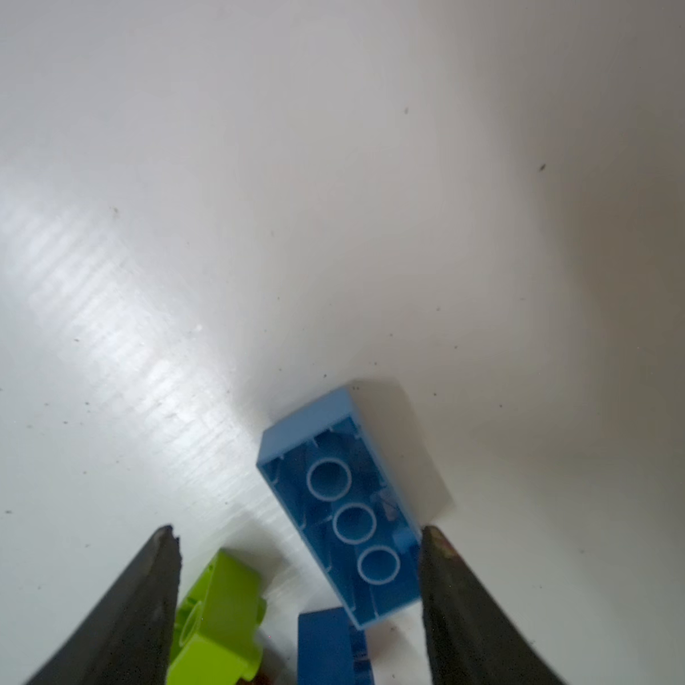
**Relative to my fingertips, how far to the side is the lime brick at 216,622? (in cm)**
left by 2.6 centimeters

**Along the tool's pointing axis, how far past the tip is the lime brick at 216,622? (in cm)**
0.8 centimeters

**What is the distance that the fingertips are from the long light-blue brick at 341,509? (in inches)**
0.9 inches

